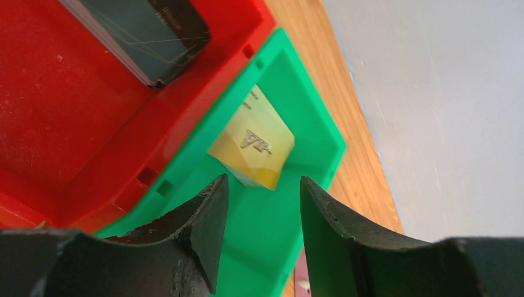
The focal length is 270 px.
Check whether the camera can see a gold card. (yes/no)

yes

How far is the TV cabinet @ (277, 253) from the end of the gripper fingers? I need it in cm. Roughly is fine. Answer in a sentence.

This image doesn't seem to have a TV cabinet in it.

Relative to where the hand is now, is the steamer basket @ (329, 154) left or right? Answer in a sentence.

I don't see the steamer basket anywhere in the frame.

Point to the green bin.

(309, 105)

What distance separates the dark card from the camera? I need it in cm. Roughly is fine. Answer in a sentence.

Looking through the camera, the dark card is about 16 centimetres away.

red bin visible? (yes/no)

yes

